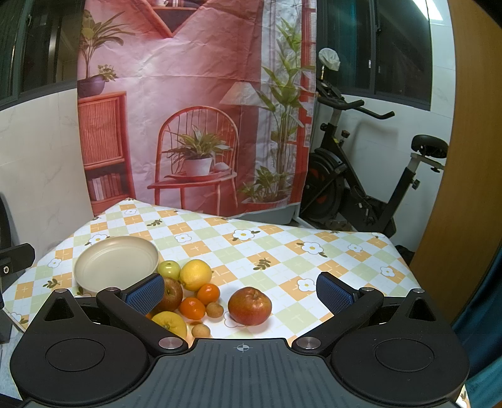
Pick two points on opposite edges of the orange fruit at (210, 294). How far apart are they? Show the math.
Physical span ≈ 3.6 cm
Opposite edges: (201, 286), (216, 300)
Span in pixels = sqrt((216 - 201)^2 + (300 - 286)^2) = 21 px
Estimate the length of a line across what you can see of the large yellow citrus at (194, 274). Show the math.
Physical span ≈ 4.9 cm
Opposite edges: (186, 263), (202, 285)
Span in pixels = sqrt((202 - 186)^2 + (285 - 263)^2) = 27 px
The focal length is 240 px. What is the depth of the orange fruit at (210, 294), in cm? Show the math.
Depth = focal length * physical span / span in pixels = 240 * 3.6 / 21 = 41.1 cm
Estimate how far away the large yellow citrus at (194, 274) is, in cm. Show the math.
Depth = focal length * physical span / span in pixels = 240 * 4.9 / 27 = 43.6 cm
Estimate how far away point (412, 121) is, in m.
1.026
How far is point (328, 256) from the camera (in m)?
0.533
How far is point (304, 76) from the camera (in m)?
1.136
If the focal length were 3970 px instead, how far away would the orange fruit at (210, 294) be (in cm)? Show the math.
Depth = focal length * physical span / span in pixels = 3970 * 3.6 / 21 = 680.6 cm
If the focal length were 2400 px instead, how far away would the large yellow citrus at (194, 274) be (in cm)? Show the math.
Depth = focal length * physical span / span in pixels = 2400 * 4.9 / 27 = 435.6 cm
